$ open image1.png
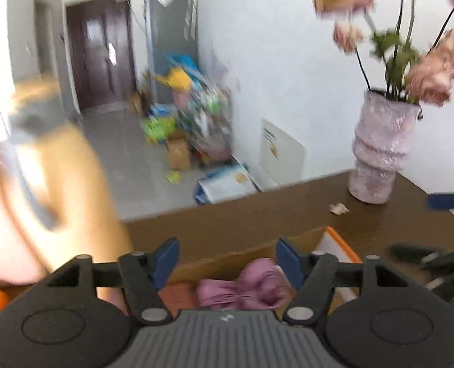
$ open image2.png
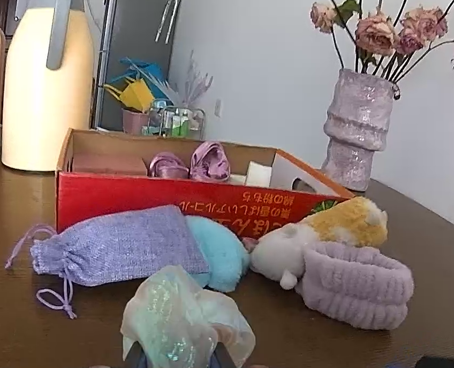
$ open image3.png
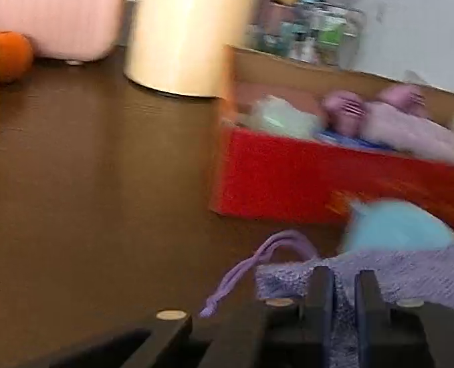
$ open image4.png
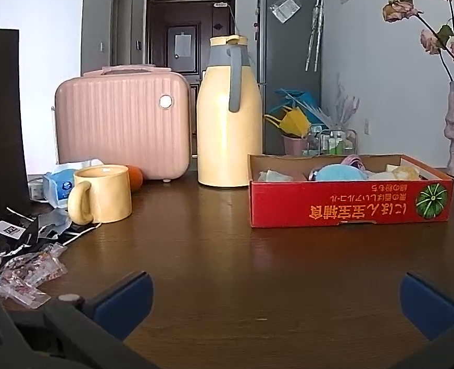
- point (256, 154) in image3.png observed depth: 34 cm.
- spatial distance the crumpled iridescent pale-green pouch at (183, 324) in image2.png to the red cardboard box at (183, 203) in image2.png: 25 cm.
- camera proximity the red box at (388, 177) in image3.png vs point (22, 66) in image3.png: The red box at (388, 177) in image3.png.
